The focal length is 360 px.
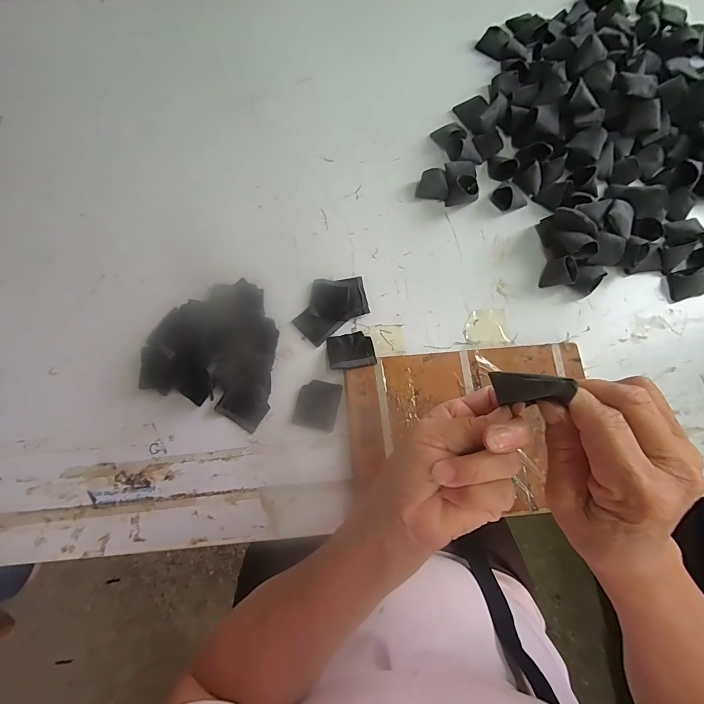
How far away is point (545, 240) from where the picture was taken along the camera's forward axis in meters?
0.475

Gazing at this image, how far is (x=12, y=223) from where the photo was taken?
507 millimetres

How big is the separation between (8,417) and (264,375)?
30.4cm

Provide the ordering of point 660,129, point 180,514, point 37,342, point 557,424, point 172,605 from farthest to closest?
1. point 172,605
2. point 660,129
3. point 37,342
4. point 180,514
5. point 557,424

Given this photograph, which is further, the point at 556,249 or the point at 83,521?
the point at 556,249

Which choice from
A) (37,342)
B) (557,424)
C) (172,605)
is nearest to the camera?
(557,424)

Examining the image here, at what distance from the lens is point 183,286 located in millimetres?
464

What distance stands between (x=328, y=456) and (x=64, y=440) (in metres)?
0.306

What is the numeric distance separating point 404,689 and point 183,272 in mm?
474

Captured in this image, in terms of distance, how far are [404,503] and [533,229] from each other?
0.429 m

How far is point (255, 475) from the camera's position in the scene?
0.405 m

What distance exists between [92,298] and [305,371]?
0.292 m

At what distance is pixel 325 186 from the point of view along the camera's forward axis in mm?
507

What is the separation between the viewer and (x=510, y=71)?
53.6cm

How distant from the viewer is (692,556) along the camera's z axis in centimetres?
68.9

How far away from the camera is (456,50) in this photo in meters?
0.570

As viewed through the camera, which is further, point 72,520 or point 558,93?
point 558,93

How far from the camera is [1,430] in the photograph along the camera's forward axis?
416 mm

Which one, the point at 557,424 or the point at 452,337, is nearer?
the point at 557,424

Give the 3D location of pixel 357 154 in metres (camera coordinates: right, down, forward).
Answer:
(0.009, -0.286, 0.521)

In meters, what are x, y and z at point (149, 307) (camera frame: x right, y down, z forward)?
(-0.257, -0.056, 0.456)

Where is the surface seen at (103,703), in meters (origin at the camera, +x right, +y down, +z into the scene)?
(-0.741, 1.049, 1.074)

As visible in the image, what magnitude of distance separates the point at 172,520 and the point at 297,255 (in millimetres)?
345
